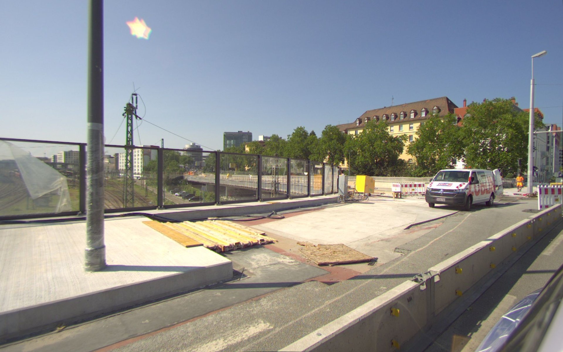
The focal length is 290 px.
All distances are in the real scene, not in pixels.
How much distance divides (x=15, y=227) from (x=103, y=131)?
408cm

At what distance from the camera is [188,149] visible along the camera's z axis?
31.3 feet

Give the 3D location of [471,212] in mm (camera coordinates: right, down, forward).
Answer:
(8618, 1690, 12952)

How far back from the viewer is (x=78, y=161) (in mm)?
7560

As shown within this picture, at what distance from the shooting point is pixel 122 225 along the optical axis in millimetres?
6472

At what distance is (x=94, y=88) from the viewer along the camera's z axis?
385 cm

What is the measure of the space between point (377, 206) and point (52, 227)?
40.6 feet

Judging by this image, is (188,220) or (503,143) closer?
(188,220)

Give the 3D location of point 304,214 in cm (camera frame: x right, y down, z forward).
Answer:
(94, 145, 1041)

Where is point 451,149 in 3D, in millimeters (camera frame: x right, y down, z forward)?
(35278, -4601, 59220)

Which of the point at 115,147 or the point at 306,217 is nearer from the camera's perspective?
the point at 115,147

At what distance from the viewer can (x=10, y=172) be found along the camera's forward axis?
670cm

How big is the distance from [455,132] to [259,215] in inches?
2419

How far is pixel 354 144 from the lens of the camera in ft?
257

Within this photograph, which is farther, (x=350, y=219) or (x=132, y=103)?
(x=132, y=103)

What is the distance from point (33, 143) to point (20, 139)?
0.25m

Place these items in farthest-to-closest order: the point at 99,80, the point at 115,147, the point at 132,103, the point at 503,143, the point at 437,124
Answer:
the point at 437,124 → the point at 503,143 → the point at 132,103 → the point at 115,147 → the point at 99,80

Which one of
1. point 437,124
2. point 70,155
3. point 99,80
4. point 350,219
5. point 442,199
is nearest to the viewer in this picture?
point 99,80

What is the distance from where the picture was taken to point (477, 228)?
8.12 meters

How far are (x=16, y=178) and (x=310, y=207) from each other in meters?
9.51

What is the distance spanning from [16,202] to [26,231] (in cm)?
180

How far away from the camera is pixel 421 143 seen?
6436 centimetres

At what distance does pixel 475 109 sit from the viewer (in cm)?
5591
